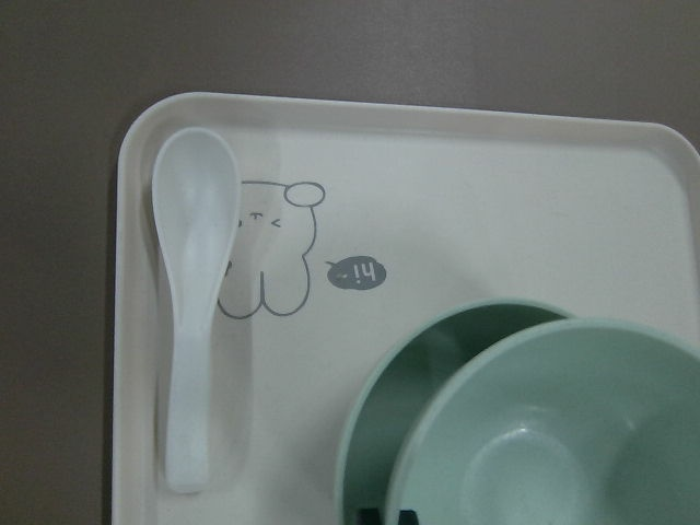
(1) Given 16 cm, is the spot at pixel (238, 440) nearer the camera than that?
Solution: no
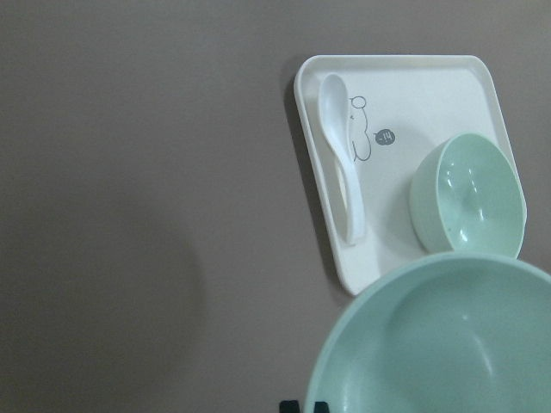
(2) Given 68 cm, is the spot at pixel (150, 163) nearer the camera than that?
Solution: yes
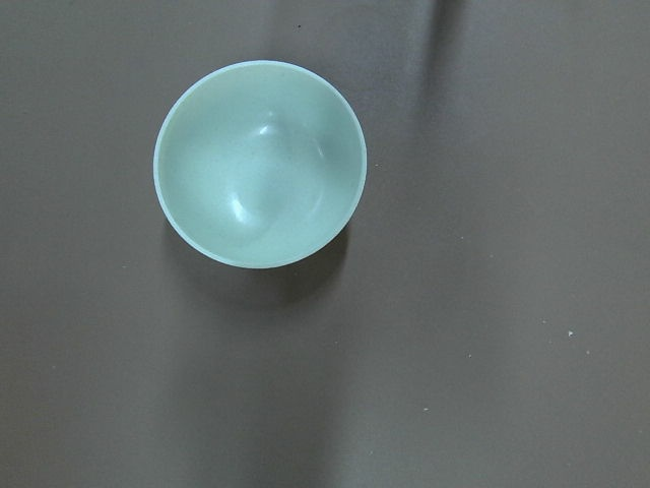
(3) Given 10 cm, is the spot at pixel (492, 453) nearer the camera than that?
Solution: no
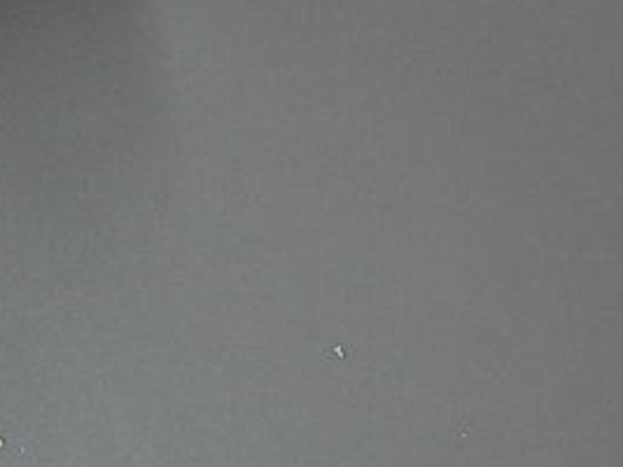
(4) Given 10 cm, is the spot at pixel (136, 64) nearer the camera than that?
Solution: no
